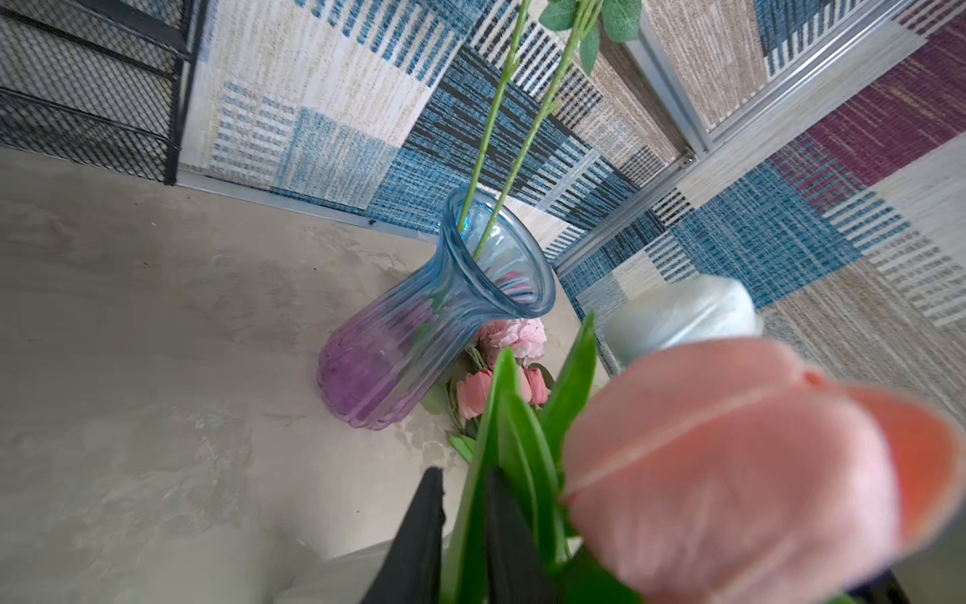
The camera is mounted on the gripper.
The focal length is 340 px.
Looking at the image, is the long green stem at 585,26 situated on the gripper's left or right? right
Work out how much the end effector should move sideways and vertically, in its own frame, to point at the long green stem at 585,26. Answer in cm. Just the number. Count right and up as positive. (8.2, 13.7)
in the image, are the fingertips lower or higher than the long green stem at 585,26 lower
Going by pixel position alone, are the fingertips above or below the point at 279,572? above
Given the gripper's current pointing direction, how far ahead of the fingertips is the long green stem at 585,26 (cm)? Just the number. 22.3
